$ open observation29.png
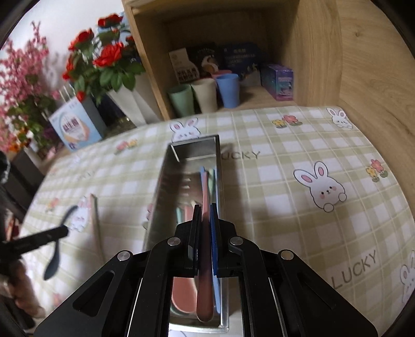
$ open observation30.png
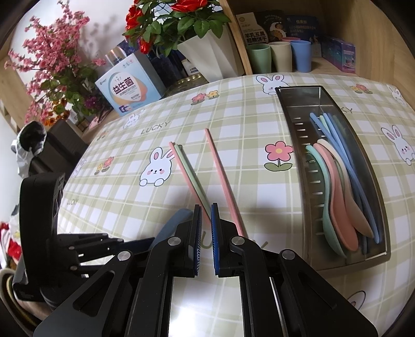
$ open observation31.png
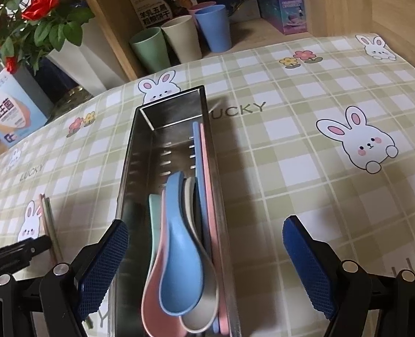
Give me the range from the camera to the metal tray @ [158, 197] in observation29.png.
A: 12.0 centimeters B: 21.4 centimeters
B
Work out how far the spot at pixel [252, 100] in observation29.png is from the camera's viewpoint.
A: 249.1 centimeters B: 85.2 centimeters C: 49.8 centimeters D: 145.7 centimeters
C
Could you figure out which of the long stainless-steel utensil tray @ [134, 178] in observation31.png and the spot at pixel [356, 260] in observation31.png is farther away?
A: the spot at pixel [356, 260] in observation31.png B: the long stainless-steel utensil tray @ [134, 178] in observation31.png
B
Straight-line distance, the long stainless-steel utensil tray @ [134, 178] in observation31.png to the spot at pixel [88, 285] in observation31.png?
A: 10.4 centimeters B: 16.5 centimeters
B
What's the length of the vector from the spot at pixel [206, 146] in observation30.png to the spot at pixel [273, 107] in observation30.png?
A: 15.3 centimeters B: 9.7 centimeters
A
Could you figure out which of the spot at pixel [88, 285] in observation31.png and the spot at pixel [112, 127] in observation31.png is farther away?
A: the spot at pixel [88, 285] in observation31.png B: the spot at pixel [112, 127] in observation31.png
B
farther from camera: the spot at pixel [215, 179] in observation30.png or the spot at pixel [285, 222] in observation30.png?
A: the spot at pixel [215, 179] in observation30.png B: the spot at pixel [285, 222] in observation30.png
A
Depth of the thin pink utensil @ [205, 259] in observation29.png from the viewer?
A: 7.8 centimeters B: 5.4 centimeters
A
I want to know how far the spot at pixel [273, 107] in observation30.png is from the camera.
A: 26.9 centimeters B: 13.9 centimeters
A
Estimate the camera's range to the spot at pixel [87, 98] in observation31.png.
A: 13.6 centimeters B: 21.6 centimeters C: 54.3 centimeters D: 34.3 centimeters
C
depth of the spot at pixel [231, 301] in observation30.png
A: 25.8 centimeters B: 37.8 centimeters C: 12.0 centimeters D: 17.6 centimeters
C
